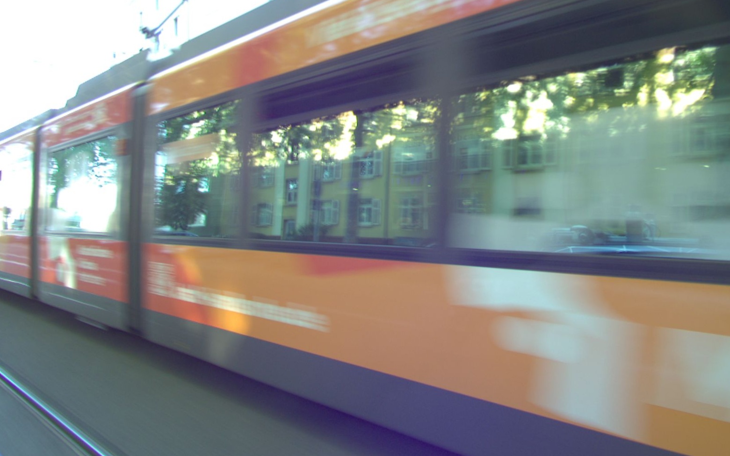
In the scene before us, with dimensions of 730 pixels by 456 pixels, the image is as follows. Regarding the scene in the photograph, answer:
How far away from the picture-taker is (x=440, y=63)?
254 centimetres

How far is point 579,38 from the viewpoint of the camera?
6.85 feet

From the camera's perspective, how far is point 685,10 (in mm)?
1837

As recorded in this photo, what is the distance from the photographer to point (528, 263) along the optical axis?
480 centimetres

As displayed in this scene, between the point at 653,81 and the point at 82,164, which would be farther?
the point at 82,164

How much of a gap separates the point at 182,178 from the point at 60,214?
305 cm

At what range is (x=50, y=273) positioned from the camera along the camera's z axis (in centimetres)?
648

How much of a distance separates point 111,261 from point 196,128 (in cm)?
211

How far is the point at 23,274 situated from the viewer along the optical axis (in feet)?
24.2

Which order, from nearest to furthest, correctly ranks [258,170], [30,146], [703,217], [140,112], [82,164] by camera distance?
[703,217] < [258,170] < [140,112] < [82,164] < [30,146]

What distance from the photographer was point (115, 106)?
5110 mm

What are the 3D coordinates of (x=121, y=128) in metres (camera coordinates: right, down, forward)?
(-2.71, -1.07, 5.02)

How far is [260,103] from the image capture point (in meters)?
3.48

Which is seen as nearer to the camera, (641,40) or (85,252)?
(641,40)

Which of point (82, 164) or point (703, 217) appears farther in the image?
point (82, 164)

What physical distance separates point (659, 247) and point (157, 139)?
14.1ft

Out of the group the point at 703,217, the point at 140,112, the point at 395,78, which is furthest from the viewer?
the point at 140,112

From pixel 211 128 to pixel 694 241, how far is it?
343cm

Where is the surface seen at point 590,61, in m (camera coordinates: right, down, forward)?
(0.97, -0.70, 2.03)

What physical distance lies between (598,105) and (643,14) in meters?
0.36

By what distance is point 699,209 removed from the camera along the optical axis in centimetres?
183

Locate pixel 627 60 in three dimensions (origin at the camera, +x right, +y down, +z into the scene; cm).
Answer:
(109, -68, 197)

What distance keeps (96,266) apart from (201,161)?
235 centimetres
